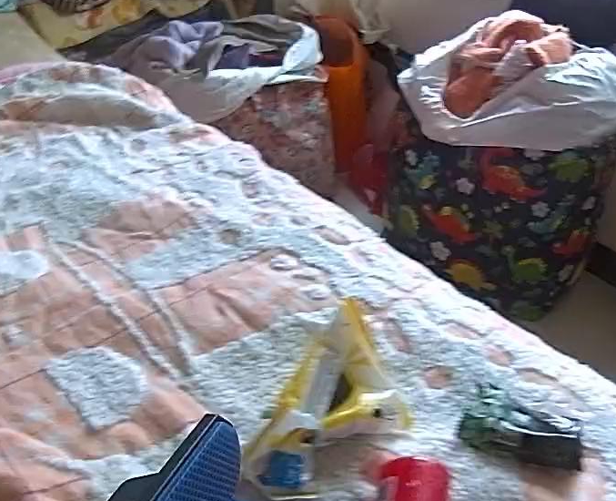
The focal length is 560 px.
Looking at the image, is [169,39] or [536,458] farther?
[169,39]

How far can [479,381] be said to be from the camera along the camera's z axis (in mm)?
327

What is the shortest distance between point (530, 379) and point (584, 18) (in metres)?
1.194

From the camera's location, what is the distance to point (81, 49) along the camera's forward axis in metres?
1.379

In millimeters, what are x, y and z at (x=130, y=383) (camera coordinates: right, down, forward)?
(-97, 67, 282)

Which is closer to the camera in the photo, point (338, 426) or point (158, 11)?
point (338, 426)

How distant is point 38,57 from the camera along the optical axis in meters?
0.859

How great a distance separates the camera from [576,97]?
95.9cm

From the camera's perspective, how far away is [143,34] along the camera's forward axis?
1.385 meters

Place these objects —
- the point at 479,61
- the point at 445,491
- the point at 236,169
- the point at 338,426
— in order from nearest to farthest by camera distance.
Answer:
the point at 445,491 < the point at 338,426 < the point at 236,169 < the point at 479,61

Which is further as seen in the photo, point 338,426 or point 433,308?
point 433,308

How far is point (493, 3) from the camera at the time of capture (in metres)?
1.425

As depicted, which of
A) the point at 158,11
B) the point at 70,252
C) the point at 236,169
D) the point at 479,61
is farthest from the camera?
the point at 158,11

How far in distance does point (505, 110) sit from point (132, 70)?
901 mm

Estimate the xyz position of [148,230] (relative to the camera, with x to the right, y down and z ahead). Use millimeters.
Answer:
(-118, -15, 401)

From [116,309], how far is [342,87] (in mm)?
1301

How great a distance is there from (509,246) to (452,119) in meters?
0.301

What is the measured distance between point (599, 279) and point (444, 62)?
2.430 ft

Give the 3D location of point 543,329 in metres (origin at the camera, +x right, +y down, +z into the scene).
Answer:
(0.537, 0.183, 1.199)

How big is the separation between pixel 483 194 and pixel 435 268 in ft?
0.784

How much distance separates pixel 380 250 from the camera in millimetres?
432

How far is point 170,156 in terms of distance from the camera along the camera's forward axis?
51.5 centimetres

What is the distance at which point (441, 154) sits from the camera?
1142 mm
